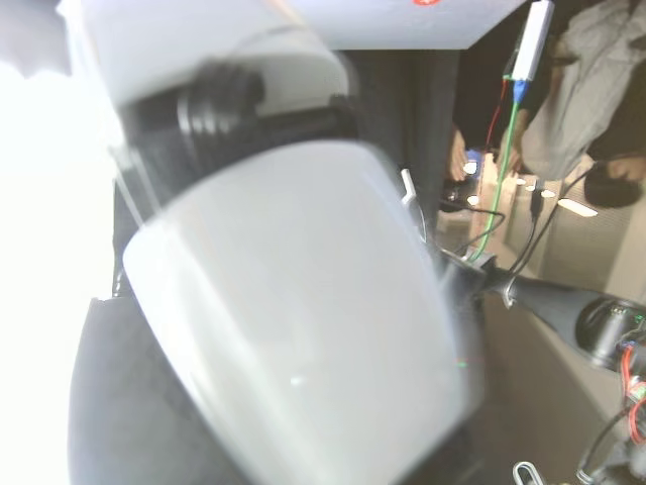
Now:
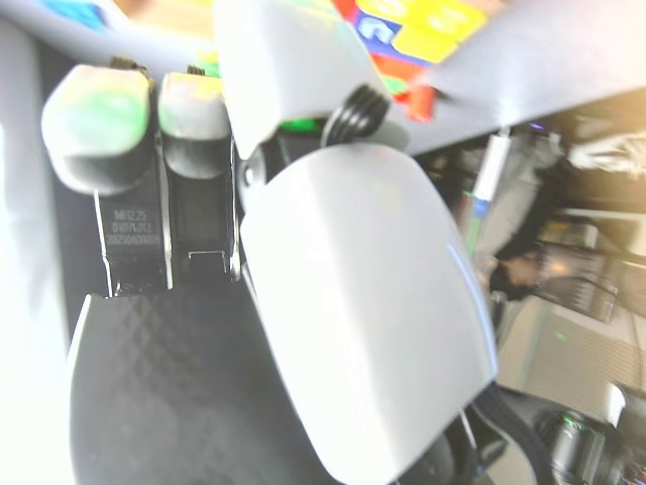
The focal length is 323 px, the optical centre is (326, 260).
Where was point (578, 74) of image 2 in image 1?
out of view
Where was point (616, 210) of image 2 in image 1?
out of view
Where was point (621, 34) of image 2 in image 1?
out of view
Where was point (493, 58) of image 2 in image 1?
out of view
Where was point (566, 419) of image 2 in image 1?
[614, 307]
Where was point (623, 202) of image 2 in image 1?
out of view
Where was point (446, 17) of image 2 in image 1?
out of view
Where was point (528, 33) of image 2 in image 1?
out of view
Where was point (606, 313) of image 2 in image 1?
out of view
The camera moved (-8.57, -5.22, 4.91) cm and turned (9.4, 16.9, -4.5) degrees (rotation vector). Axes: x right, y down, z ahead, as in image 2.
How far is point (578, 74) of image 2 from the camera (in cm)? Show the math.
Same point in image 1: out of view, so can't triangulate
Depth ≈ 25.4 cm
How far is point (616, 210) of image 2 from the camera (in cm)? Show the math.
Same point in image 1: out of view, so can't triangulate
Depth ≈ 120.2 cm
